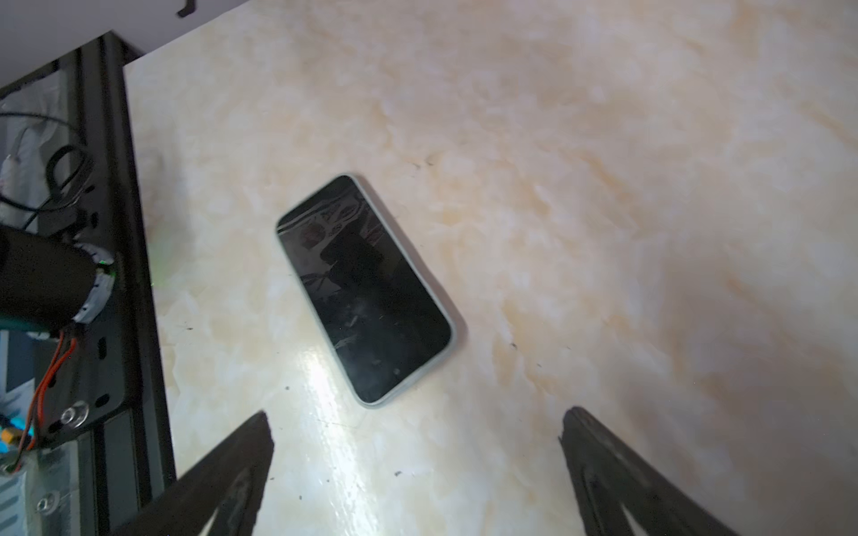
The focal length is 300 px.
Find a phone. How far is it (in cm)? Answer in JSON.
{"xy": [382, 317], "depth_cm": 19.5}
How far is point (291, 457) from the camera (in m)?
0.188
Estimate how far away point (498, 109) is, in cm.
24.3
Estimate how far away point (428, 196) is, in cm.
22.9
